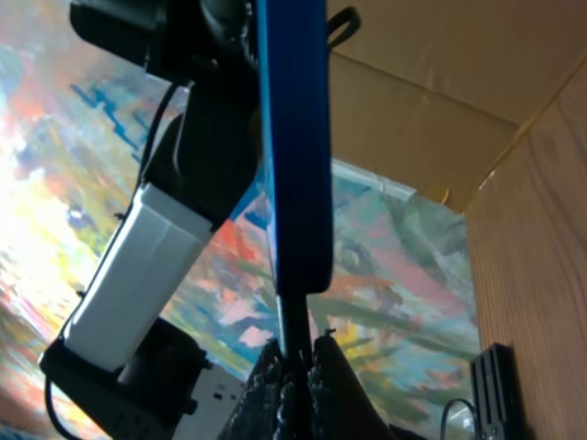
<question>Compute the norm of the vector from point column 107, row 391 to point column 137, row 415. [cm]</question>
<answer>3.4 cm.</answer>
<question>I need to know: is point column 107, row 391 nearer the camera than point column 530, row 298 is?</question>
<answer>Yep.</answer>
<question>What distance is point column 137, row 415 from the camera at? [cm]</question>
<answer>33.9 cm.</answer>
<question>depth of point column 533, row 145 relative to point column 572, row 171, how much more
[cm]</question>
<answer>12.1 cm.</answer>
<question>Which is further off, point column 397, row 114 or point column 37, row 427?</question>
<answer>Point column 37, row 427.</answer>
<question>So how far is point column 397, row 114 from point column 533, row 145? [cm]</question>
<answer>22.9 cm.</answer>
